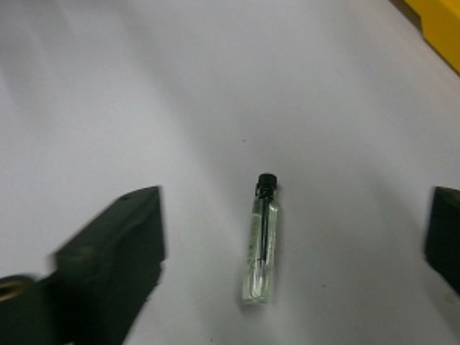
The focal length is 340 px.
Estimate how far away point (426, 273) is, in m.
0.14
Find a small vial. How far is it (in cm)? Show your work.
Pixel: (259, 273)
Edge pixels: (255, 302), (271, 174)
Apparent size = sqrt((271 - 255)^2 + (302 - 174)^2) = 129 px
True size ≈ 5.3 cm
Distance from the camera = focal length * true size / apparent size = 340 * 5.3 / 129 = 14.0 cm
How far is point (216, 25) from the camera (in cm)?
19.1
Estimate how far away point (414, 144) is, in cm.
16.3
